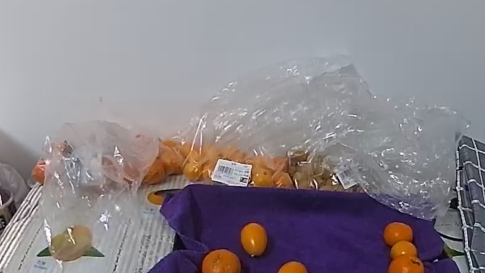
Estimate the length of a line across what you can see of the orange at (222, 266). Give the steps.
Actual size ≈ 4.0 cm
Edge pixels: (202, 262), (239, 270)
Size in pixels = √((239 - 202)² + (270 - 262)²) = 38 px
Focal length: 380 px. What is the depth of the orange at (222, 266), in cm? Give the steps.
Distance from the camera = focal length × actual size / size in pixels = 380 × 4.0 / 38 = 40.0 cm
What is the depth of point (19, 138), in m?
0.61
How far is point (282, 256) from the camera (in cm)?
45.0
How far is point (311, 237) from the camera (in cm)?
48.7
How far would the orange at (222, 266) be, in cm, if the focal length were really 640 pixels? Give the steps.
Distance from the camera = focal length × actual size / size in pixels = 640 × 4.0 / 38 = 67.4 cm
